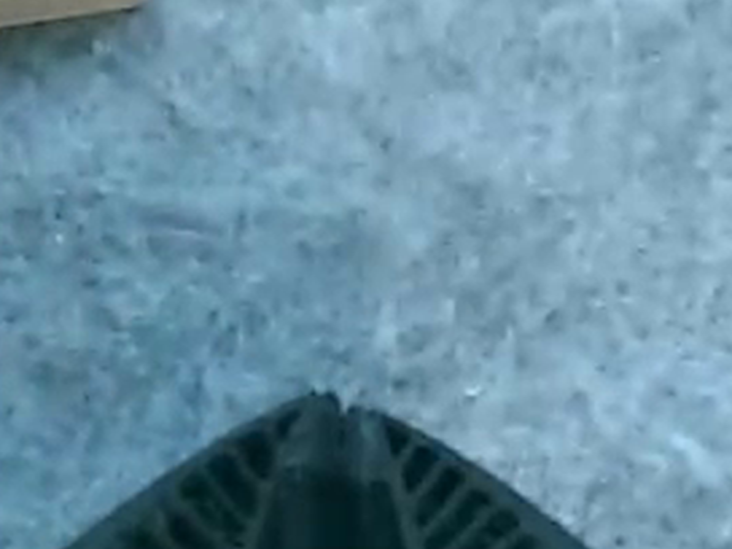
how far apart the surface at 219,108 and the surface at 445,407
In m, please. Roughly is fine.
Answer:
0.04
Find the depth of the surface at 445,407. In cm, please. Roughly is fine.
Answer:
13
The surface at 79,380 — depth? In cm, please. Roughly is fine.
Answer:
14
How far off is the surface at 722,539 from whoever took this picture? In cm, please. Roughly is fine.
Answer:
13
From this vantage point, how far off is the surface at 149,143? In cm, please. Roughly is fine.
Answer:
14
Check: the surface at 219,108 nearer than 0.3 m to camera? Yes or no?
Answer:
yes
